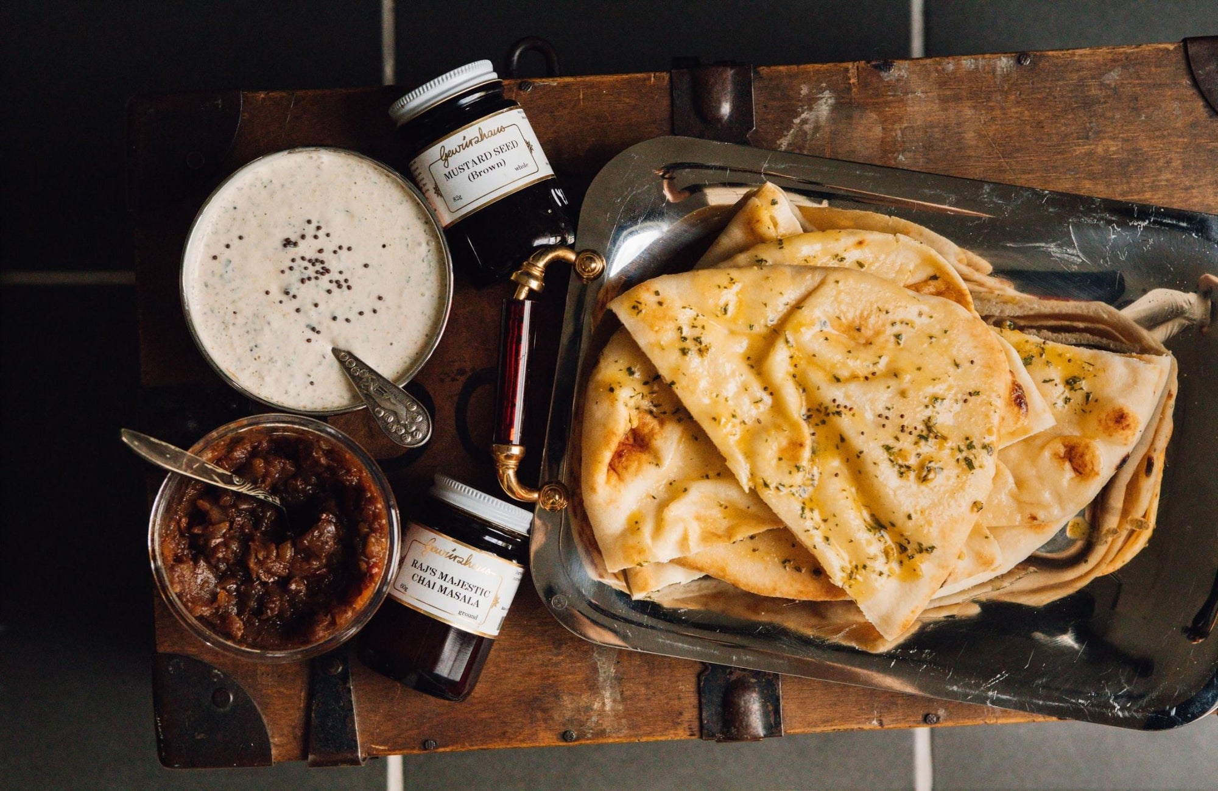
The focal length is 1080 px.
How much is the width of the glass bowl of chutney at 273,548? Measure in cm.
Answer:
roughly 10.4 cm
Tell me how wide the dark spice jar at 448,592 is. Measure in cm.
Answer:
5.0 cm wide.
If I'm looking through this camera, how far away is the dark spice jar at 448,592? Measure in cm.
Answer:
Looks like 46.3 cm.
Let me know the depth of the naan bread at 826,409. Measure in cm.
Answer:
44.1 cm or so.
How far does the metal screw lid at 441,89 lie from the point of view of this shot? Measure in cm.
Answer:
The metal screw lid at 441,89 sits about 45.4 cm away.
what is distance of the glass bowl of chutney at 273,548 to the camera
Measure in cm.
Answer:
I'd estimate 44.5 cm.
